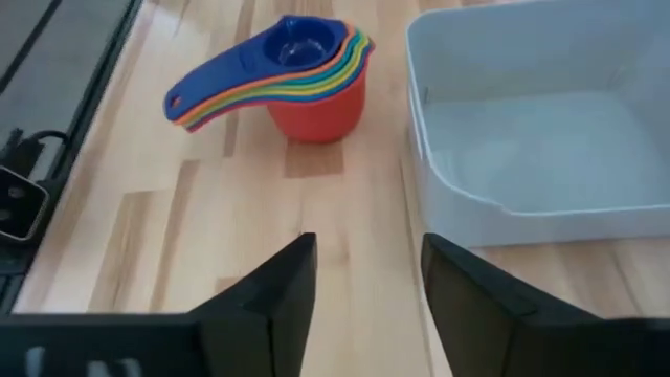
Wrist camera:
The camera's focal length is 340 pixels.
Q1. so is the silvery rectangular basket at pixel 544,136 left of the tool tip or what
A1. No.

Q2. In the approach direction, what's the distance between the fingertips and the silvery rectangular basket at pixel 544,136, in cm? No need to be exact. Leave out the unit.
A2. 16

